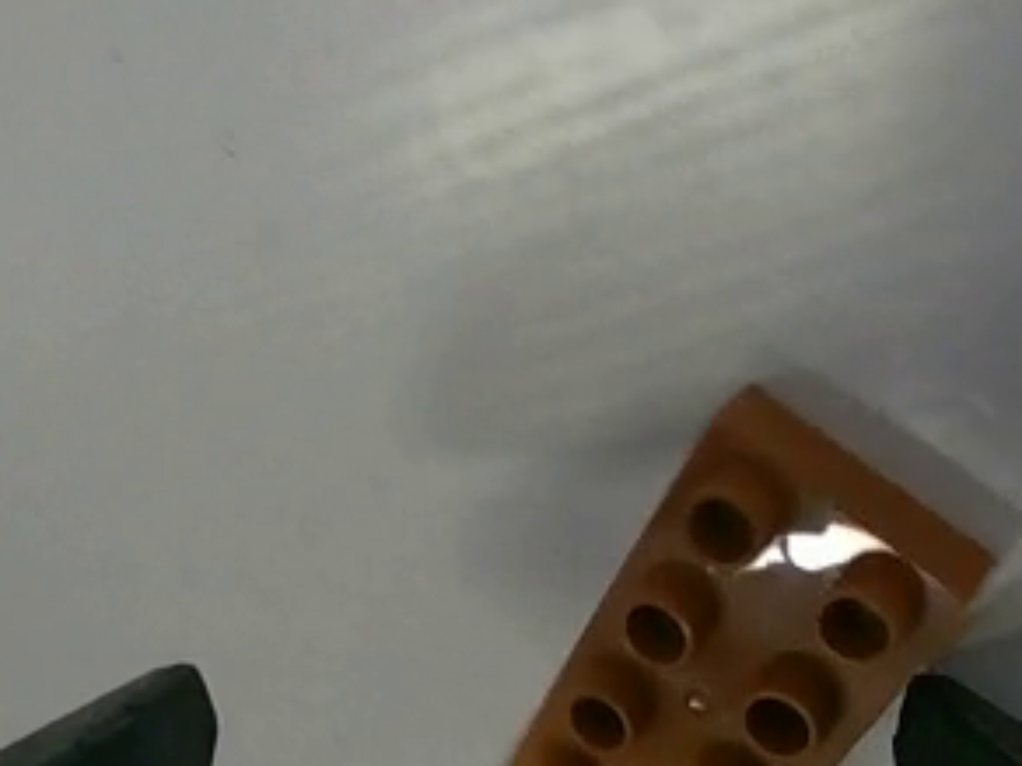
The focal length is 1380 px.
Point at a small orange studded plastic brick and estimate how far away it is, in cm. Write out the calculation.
Pixel: (785, 592)
Edge pixels: (614, 580), (846, 749)
Span in pixels = √((846 - 614)² + (749 - 580)²) = 287 px
Physical span ≈ 3.1 cm
Depth = focal length × physical span / span in pixels = 1380 × 3.1 / 287 = 14.9 cm
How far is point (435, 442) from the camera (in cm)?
16.4
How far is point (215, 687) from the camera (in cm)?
20.8
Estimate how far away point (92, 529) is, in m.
0.21
